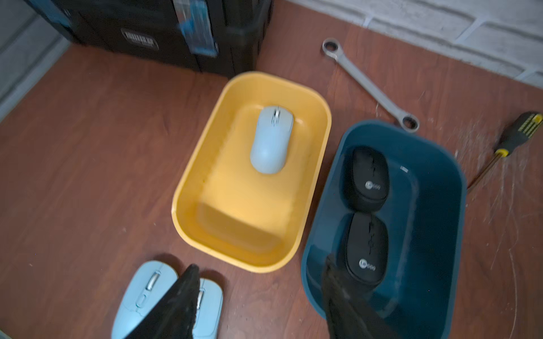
* **the pale mouse at pixel (x=276, y=119) offset from fingertips:** 1.4 centimetres right / 1.7 centimetres up / 24.1 centimetres forward.
* **side shift to align with the blue bin at pixel (x=421, y=213):** 23.2 centimetres right.
* **L/R offset to the black mouse at pixel (x=366, y=182):** 14.5 centimetres right.
* **end effector to the black mouse at pixel (x=366, y=182) axial:** 17.7 centimetres.
* **left or right the yellow storage box at pixel (x=240, y=211):** Left.
